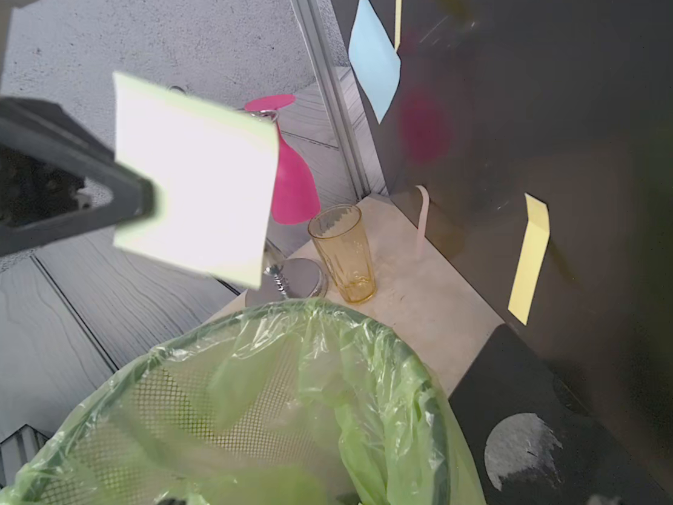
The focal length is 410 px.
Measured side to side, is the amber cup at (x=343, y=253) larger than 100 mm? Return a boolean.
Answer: false
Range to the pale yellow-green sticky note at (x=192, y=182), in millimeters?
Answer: Its depth is about 184 mm.
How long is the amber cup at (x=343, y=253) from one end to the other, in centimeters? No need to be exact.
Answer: It measures roughly 14 cm.
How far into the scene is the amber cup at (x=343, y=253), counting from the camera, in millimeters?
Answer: Its depth is about 586 mm.
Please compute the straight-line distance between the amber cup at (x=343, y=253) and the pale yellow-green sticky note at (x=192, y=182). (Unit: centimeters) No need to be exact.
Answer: Roughly 40 cm.
